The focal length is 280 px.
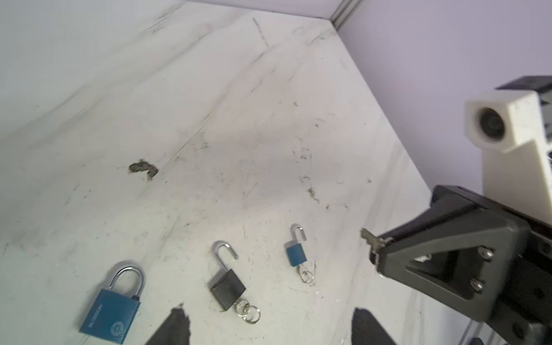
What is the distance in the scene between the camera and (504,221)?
17.4cm

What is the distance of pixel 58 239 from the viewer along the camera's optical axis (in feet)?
0.884

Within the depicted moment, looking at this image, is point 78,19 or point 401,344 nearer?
point 78,19

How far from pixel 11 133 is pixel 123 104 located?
0.112 meters

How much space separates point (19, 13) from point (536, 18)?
32.14 inches

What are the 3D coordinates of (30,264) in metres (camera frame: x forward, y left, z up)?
(0.252, 0.217, -0.076)

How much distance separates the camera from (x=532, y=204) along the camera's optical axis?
0.185m

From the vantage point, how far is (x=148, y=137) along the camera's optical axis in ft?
1.172

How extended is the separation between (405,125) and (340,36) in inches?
11.94

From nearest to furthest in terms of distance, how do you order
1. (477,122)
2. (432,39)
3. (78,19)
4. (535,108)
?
(535,108) < (477,122) < (78,19) < (432,39)

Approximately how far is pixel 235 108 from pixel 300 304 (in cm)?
28.6

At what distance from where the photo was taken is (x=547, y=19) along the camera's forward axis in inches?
20.12

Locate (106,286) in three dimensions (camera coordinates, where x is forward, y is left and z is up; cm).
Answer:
(27.4, 16.2, -10.2)

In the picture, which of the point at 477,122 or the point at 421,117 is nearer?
the point at 477,122

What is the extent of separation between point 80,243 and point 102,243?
0.018 meters

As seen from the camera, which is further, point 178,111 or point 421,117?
point 421,117

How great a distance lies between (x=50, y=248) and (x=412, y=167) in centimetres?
67.6

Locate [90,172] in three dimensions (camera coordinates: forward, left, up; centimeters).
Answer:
(30.6, 20.1, 0.1)

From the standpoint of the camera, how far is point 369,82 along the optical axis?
781mm

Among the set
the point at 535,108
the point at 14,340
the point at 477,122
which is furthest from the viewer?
the point at 14,340

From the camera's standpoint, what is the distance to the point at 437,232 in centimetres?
18.1

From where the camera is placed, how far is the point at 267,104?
19.58 inches

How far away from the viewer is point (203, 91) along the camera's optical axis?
0.433 metres
